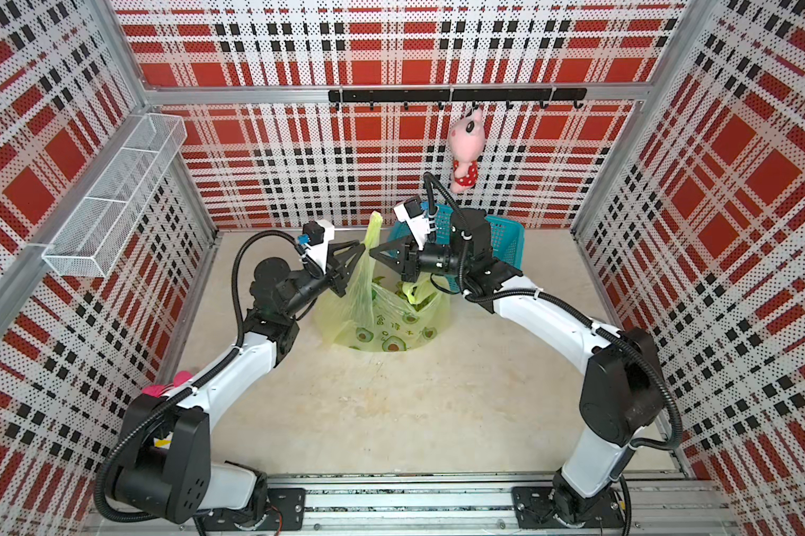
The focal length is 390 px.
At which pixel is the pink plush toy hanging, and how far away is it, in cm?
(467, 132), 92.0 cm
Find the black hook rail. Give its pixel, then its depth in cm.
(405, 96), 89.7 cm
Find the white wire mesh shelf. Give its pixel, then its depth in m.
(94, 235), 0.712 m
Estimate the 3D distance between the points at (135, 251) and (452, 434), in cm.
83.4
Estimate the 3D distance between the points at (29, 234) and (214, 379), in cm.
42.7
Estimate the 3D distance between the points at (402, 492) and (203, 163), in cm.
96.8
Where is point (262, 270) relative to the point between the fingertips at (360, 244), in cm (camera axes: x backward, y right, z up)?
14.0, -15.0, -5.0
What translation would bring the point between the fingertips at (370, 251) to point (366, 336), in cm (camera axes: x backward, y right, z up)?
-12.7, -1.1, -18.9
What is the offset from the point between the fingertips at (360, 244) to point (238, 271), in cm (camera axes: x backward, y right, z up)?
8.1, -20.9, -5.1
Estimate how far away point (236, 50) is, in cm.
85.2
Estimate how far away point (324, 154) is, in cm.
107.5
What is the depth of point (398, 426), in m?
0.859
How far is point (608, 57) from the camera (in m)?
0.871
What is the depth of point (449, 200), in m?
0.581
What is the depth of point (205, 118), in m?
0.978
